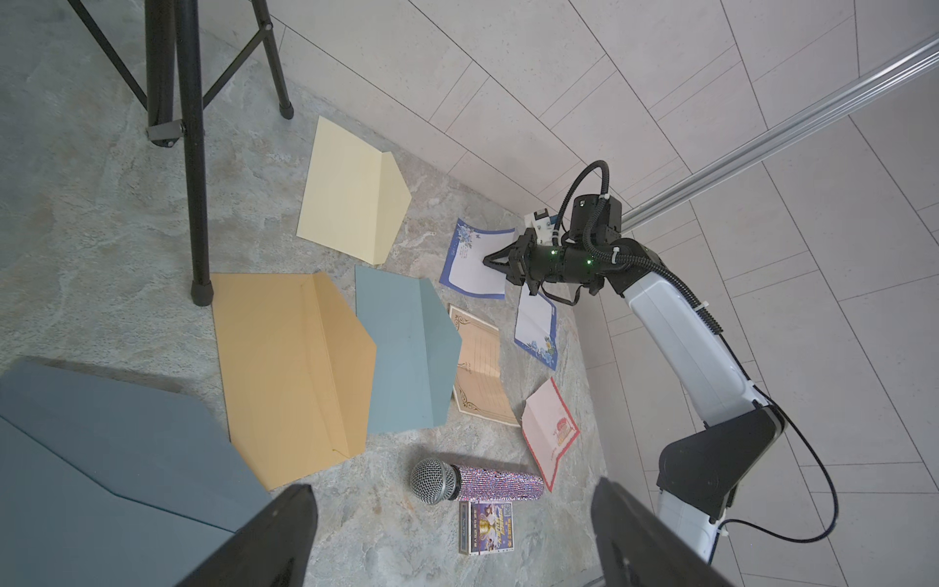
fingertips—the envelope @ [295, 341] distance, in centimeters? Digits only.
33.7
How much more must the gripper move forward for its fingers to be level with the microphone @ [441, 482], in centimeters? Digits only.
19.9
Tell me whether the microphone @ [441, 482] is left or right of the end effector.
left
